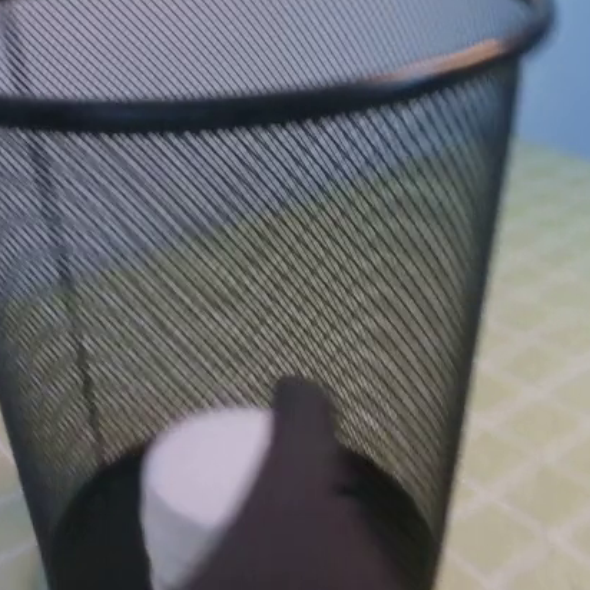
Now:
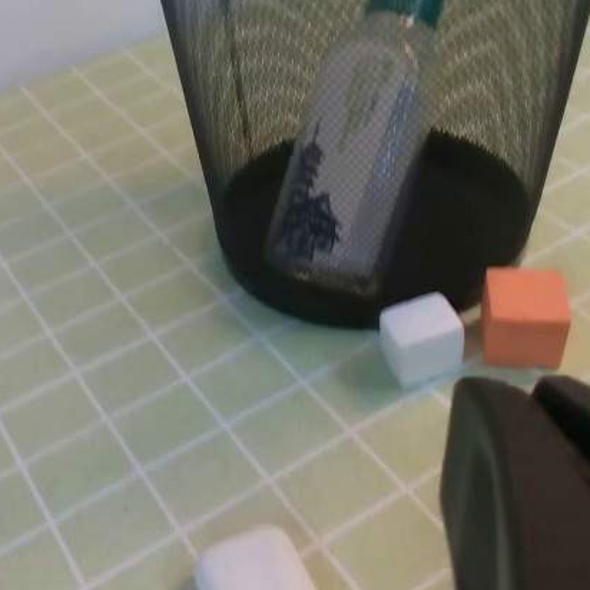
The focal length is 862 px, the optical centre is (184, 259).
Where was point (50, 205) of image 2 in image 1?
out of view
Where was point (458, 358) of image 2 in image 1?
out of view
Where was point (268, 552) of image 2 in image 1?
out of view
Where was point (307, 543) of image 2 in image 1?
out of view
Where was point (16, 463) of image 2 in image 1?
out of view
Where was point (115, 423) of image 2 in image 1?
out of view
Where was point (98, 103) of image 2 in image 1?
out of view
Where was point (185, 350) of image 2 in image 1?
out of view
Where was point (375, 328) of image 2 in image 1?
out of view
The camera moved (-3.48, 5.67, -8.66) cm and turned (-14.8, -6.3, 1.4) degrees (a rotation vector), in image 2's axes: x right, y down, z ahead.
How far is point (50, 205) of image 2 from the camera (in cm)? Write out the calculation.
In image 1: out of view, so can't triangulate
Depth ≈ 60.7 cm
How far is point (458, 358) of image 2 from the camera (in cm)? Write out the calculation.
In image 1: out of view, so can't triangulate
Depth ≈ 43.8 cm
